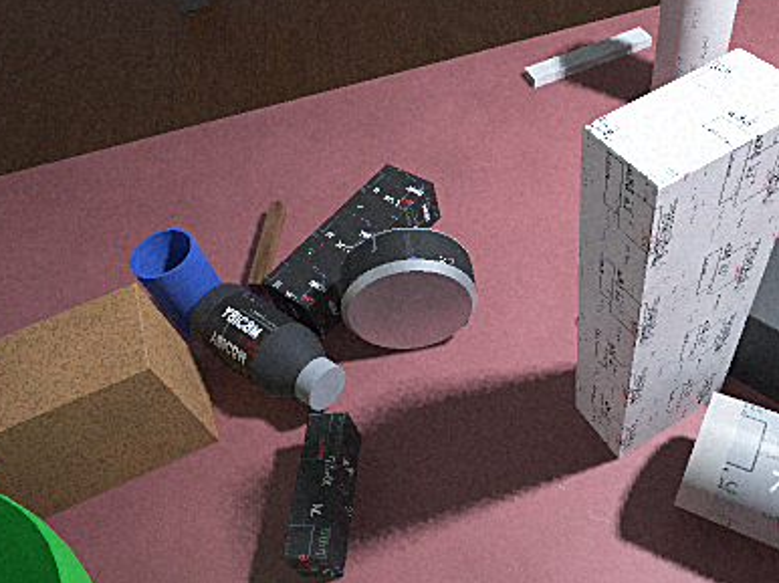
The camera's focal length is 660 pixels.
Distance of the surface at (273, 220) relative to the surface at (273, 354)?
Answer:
About 15.8 cm.
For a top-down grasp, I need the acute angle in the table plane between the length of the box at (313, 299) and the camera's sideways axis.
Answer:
About 49°.
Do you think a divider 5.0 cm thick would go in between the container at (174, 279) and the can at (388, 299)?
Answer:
Yep.
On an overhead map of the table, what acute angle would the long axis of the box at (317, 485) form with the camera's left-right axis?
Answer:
About 84°.
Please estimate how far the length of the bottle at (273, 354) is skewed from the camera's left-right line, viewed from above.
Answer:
About 41°.
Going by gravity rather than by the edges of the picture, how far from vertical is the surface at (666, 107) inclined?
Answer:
About 90°.
